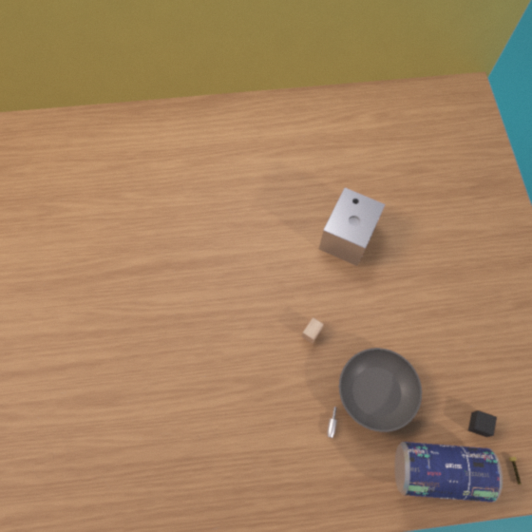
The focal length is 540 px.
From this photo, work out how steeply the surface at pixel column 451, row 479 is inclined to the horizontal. 19 deg
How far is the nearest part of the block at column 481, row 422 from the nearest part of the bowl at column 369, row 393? 78 millimeters
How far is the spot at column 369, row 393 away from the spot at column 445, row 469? 142 millimeters
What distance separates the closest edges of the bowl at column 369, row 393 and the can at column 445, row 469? 17 millimeters
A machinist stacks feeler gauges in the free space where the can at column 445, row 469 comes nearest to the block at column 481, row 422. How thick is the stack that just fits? 21 millimeters
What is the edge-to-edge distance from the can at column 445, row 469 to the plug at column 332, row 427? 85 millimeters
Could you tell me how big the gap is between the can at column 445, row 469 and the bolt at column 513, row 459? 36 millimeters
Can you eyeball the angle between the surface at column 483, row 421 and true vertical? 90 deg
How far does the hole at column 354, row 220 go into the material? 7 millimeters
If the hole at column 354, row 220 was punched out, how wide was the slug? 18 millimeters
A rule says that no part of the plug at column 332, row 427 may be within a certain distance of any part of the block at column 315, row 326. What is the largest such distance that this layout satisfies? 96 millimeters
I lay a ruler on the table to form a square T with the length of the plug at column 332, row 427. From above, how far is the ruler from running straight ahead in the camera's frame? 77 deg
